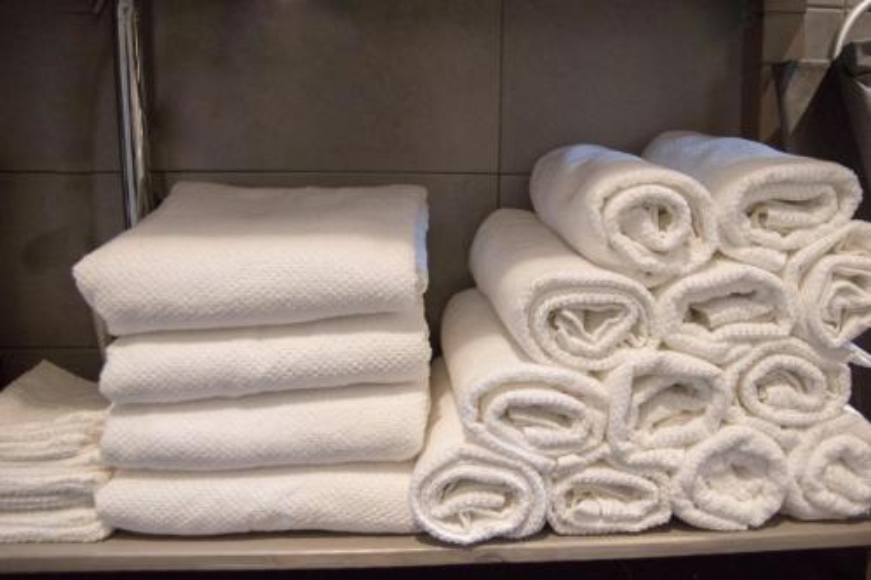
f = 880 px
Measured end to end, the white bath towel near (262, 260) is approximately 360 millimeters.
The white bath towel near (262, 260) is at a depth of 908 millimeters.
